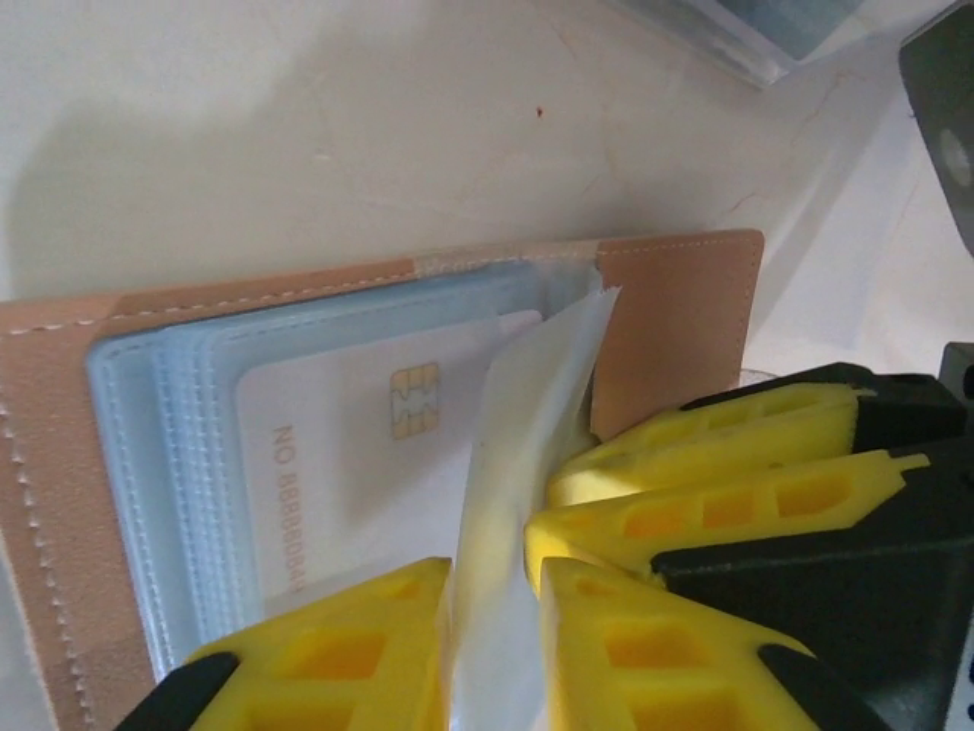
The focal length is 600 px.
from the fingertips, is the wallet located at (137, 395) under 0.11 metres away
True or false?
True

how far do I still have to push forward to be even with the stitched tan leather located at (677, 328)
Around 0.066 metres

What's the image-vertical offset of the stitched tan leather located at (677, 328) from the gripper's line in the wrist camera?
0.017 metres up

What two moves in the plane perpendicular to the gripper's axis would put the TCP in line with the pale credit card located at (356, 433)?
0.021 metres left, 0.024 metres up

